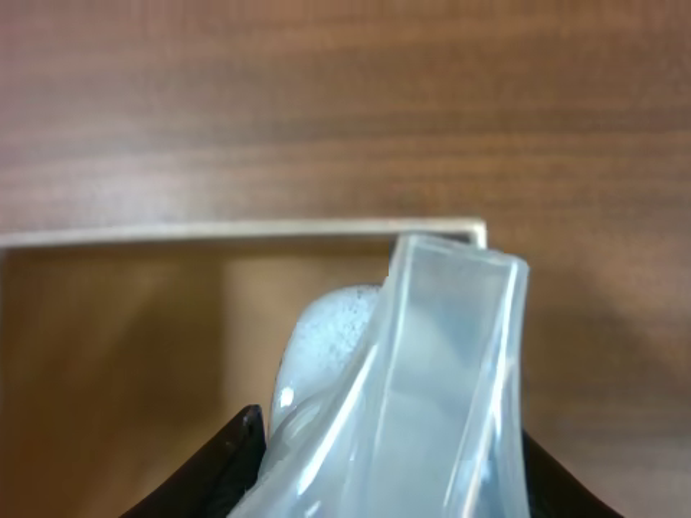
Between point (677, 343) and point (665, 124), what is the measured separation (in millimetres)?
113

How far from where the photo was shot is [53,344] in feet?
0.939

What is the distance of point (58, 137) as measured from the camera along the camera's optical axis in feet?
0.982

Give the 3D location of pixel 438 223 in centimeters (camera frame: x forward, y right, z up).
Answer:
(24.6, 5.0, 1.9)

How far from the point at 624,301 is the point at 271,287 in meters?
0.188

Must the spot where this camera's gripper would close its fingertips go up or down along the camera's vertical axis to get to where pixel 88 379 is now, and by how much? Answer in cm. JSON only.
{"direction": "down", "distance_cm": 3.5}

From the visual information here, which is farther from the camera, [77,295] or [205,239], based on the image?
[77,295]

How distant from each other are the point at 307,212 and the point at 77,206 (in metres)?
0.143

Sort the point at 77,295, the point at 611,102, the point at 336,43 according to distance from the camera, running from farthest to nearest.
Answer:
the point at 77,295 → the point at 336,43 → the point at 611,102

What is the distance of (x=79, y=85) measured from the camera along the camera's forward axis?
0.979 ft

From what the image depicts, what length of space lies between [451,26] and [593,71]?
8.1 centimetres

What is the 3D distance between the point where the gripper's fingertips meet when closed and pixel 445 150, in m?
0.188

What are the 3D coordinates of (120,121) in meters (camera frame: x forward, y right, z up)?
(0.291, -0.135, 0.083)

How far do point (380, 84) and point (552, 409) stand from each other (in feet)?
0.649

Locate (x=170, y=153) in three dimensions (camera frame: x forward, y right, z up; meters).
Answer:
(0.284, -0.102, 0.062)

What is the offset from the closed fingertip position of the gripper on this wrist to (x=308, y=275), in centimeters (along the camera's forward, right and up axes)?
(16.7, -2.7, 2.5)

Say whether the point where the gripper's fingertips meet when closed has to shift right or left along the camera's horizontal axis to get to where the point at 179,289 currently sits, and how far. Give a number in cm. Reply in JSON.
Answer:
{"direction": "left", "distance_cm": 10.2}

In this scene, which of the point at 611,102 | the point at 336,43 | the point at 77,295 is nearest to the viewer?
the point at 611,102

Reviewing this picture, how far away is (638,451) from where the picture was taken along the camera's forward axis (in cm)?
22.2

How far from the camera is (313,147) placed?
26.6 cm

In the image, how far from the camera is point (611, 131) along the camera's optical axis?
234 millimetres

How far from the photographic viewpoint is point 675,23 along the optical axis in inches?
9.07

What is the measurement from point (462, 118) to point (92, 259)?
22.9 cm

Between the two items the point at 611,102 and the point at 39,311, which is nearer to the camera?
the point at 611,102

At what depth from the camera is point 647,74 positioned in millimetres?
232

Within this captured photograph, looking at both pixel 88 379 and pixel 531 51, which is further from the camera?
pixel 88 379

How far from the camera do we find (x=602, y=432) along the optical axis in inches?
8.91
